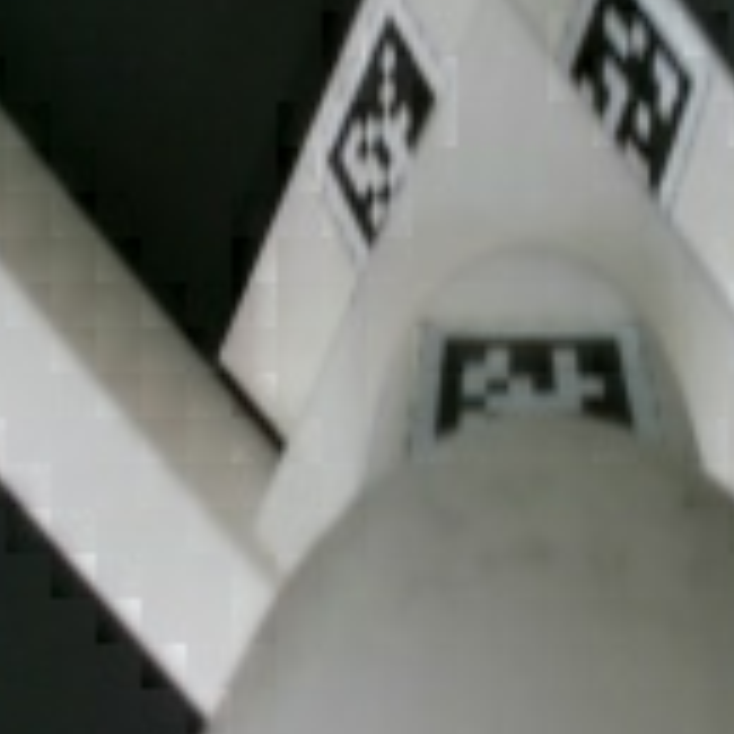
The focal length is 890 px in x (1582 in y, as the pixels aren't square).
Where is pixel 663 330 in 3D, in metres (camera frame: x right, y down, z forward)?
(0.040, -0.003, 0.117)

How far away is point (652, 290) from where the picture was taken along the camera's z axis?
0.383 feet

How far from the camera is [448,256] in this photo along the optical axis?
0.120 m

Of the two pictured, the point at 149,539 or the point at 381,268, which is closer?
the point at 381,268

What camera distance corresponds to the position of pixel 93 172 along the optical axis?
0.191m

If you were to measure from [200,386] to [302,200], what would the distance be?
0.029 metres

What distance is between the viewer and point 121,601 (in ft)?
0.564

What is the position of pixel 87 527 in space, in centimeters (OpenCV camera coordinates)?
(-5.1, 1.7, 17.0)

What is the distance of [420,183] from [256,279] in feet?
0.231

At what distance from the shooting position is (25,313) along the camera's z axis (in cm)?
16.4

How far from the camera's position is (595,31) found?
0.157 meters

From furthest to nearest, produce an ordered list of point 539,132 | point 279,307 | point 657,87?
point 279,307 → point 657,87 → point 539,132

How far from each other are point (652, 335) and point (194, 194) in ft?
0.347

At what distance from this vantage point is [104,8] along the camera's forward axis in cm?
18.5

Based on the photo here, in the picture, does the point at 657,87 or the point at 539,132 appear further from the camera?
the point at 657,87

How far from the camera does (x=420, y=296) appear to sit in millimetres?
121

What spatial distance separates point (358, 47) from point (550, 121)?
63 millimetres

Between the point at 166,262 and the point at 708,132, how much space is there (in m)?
0.110

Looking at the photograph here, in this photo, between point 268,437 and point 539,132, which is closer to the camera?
point 539,132

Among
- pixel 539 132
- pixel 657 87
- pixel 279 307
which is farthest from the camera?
pixel 279 307

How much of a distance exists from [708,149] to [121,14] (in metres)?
0.115

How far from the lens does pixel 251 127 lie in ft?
0.608

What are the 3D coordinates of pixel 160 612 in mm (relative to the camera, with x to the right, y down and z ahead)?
(-38, 26, 172)
